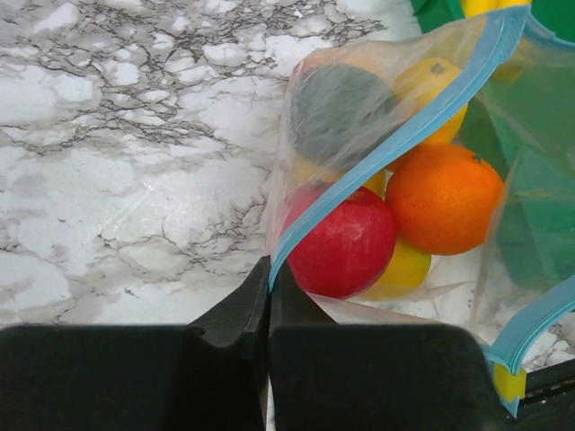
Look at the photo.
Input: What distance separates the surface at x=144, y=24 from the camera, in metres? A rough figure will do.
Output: Maybe 0.32m.
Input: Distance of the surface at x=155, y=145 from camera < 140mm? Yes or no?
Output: No.
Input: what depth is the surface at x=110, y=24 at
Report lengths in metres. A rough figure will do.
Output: That's 0.31m.
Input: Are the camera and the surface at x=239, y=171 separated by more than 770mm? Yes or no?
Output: No.
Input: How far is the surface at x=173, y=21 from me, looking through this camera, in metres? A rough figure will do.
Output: Estimated at 0.32m.
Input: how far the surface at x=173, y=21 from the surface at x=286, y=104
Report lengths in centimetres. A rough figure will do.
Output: Around 13cm, point to point.
